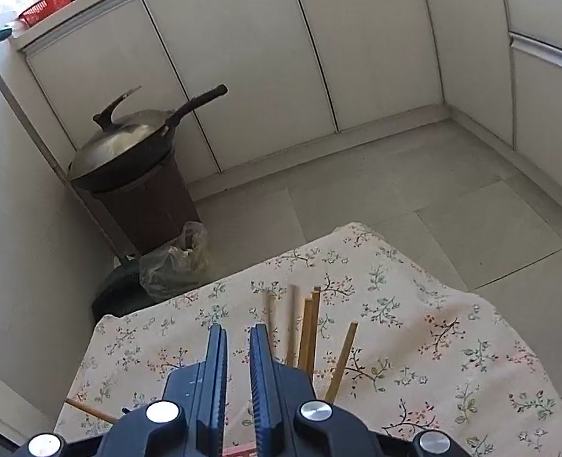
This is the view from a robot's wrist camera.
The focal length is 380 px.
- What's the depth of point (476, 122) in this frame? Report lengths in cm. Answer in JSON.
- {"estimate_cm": 105.3}
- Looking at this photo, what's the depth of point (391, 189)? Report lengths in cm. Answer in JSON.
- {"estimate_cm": 104.8}
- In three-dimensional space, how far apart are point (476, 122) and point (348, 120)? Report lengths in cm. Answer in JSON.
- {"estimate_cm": 42.0}
